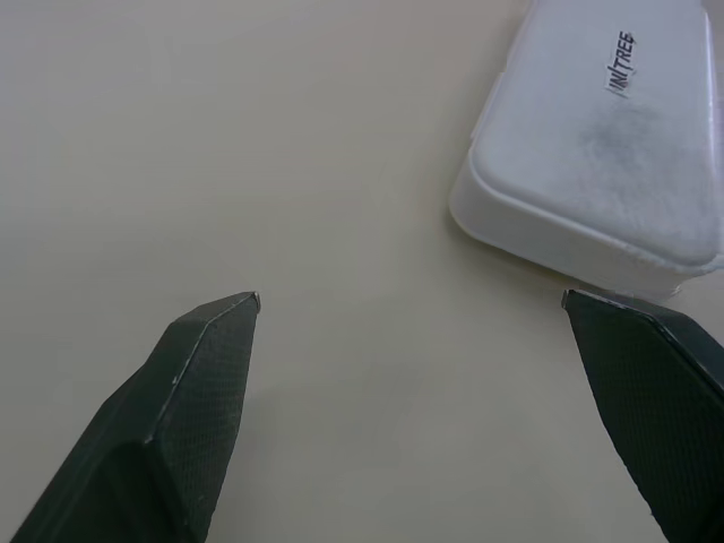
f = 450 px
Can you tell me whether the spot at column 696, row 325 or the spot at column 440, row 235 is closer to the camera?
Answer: The spot at column 696, row 325
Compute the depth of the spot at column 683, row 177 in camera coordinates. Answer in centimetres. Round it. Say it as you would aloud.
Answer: Fourteen centimetres
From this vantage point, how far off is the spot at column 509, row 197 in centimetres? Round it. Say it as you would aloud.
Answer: Fourteen centimetres
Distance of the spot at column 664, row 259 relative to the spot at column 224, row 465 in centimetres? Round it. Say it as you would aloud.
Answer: Thirteen centimetres
